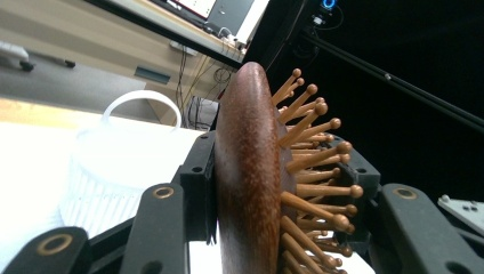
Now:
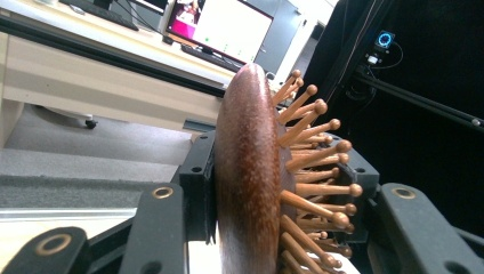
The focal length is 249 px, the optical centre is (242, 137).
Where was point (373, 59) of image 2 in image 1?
[318, 21]
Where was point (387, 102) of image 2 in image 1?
[326, 60]
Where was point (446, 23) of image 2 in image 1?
out of view
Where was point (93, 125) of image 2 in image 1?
[29, 67]
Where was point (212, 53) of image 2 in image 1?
[167, 0]
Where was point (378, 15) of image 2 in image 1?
out of view
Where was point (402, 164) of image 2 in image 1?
[333, 116]
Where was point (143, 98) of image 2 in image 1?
[90, 38]
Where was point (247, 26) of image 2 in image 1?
out of view
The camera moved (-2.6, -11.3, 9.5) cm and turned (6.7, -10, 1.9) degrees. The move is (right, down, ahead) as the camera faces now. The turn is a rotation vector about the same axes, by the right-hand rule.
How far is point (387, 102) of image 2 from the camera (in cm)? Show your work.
Match in image 1: (326, 60)
Lens distortion: small
Without the rotation = (326, 60) rotated by (-6.7, 10, -1.9) degrees = (372, 83)
Shift in y = 83 - 102 = -19 px
Pixels from centre = 83 - 137 = -54 px
Depth = (focal length * move down - pixels from centre * move ahead) / shift = (249 * (-11.3) - (-54) * 9.5) / (-19) = (-2813.7 - (-513)) / (-19) = -2300.7 / (-19) = 121.1 cm
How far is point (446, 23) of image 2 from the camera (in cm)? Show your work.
Match in image 1: out of view, so can't triangulate
Depth by eye: about 104.8 cm
